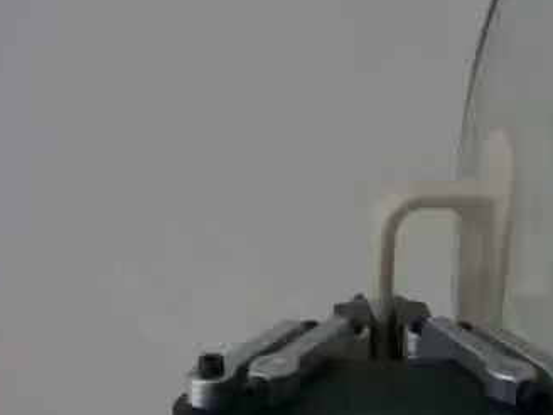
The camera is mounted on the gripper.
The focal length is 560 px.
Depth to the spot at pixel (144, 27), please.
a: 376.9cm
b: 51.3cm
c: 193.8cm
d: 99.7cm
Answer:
b
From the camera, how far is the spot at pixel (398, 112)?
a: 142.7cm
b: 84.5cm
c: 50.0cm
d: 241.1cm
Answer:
c
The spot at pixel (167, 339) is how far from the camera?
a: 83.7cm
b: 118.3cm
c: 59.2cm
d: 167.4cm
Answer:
c
